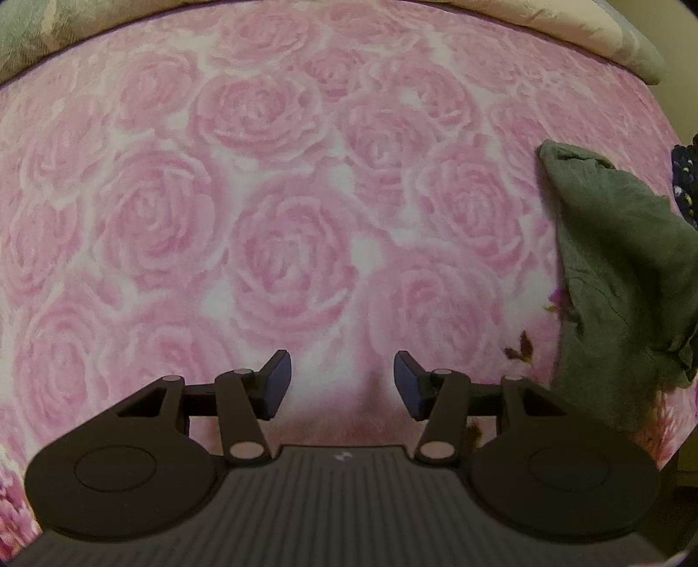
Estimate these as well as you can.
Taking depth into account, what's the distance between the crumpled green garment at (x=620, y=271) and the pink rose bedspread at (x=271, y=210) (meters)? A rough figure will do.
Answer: 0.34 metres.
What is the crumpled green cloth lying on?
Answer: The green cloth is lying on the pink floral bedspread.
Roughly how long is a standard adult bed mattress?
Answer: About two metres
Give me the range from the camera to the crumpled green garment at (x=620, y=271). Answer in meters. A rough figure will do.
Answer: 0.24 metres.
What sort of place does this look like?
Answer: It looks like the top of a bed covered with a pink rose-patterned spread.
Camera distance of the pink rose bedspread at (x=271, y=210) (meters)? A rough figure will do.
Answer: 0.22 metres.
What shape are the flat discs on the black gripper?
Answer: Round
